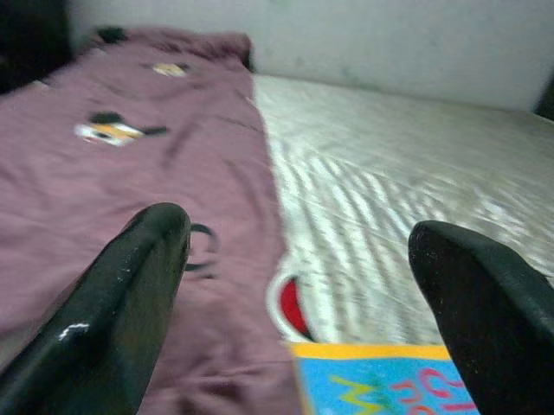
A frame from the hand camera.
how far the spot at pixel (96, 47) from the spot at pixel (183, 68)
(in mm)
About 310 mm
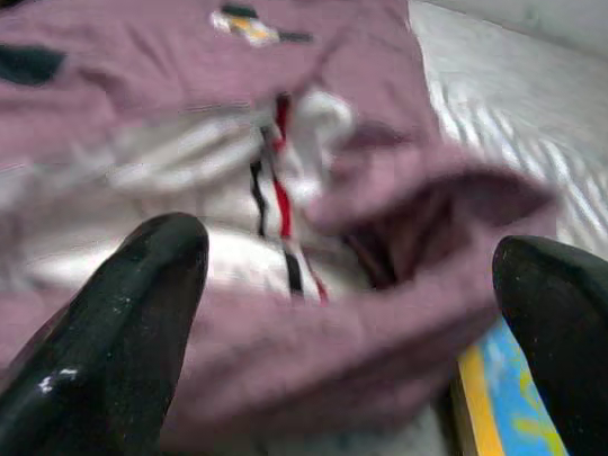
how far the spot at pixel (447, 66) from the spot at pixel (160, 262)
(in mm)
About 791 mm
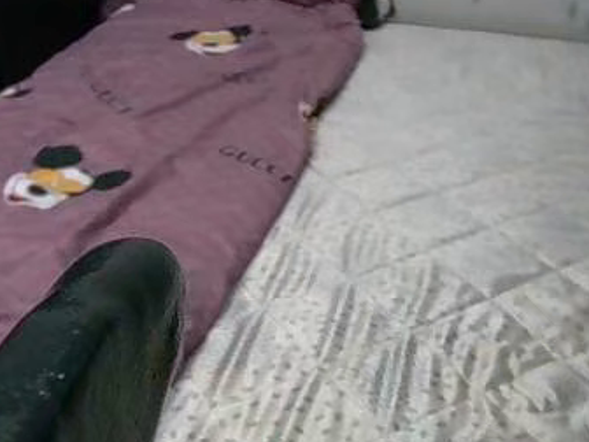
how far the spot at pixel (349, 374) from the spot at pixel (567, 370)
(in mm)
About 187 mm
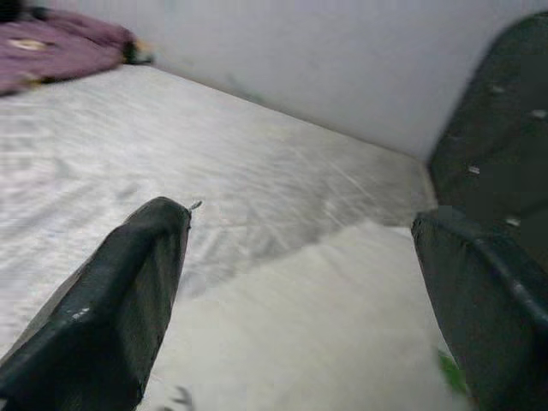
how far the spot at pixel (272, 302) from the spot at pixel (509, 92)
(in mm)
About 823 mm
